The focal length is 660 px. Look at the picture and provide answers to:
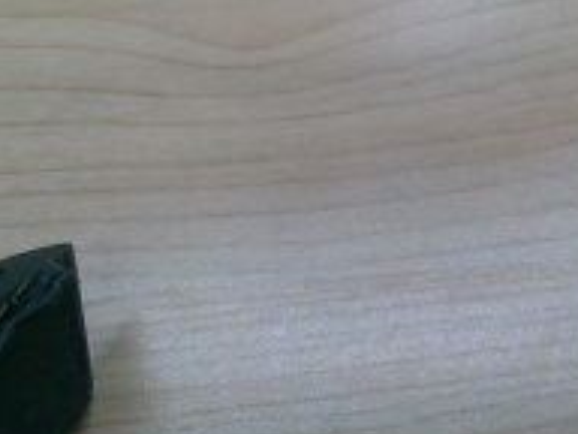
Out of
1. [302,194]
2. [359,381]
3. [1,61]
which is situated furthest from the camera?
[1,61]

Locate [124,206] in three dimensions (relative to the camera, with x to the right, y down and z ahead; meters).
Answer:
(-0.037, -0.002, 0.154)

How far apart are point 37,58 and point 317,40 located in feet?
0.241

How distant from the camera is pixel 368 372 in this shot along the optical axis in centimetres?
13.0

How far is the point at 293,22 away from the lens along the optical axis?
0.582 ft

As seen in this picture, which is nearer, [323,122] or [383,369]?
[383,369]

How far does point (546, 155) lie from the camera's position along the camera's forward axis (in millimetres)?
151

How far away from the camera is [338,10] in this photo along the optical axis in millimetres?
178

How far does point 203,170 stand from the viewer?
0.157 m

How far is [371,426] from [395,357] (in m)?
0.015

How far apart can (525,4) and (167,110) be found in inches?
3.88

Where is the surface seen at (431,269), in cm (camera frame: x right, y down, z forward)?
(3.1, 1.1, 14.0)

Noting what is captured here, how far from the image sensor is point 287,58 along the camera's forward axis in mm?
172

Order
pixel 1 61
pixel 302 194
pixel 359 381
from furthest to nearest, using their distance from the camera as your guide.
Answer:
pixel 1 61 > pixel 302 194 > pixel 359 381

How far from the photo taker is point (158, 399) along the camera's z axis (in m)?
0.132

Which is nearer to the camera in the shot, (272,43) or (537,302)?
(537,302)

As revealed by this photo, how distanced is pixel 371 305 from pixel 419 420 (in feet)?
0.084

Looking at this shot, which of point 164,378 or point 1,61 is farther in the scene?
point 1,61

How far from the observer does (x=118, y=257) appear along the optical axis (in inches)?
5.83

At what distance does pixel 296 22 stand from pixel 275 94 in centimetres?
2.5

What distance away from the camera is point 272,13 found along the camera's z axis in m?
0.180

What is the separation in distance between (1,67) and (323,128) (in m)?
0.087

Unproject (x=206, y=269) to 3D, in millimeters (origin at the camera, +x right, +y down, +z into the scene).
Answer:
(-18, 12, 145)
